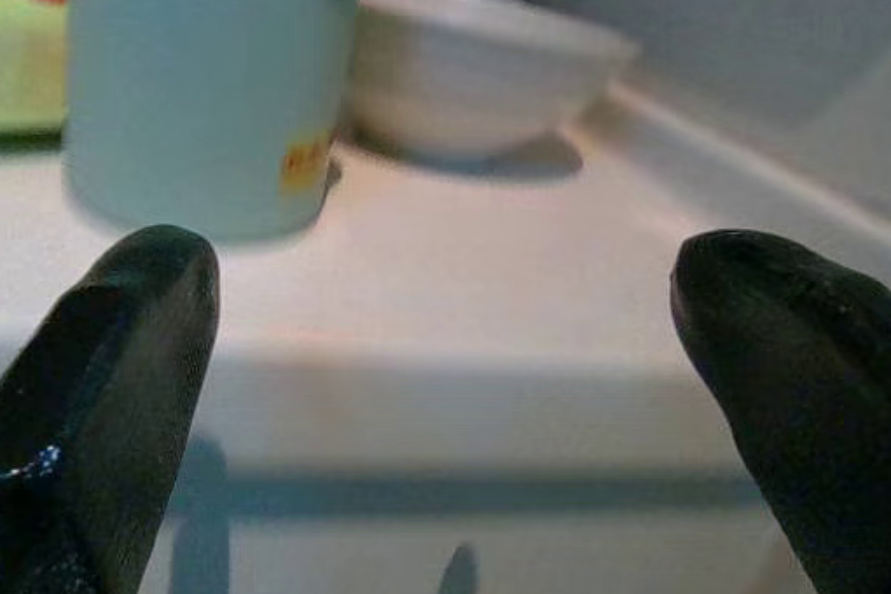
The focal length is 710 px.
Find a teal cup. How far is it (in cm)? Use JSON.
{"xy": [212, 32], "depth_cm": 17.5}
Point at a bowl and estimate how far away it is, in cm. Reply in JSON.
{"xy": [463, 75], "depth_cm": 26.6}
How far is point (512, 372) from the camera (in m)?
0.177
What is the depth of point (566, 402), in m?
0.184
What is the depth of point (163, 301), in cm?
8.0
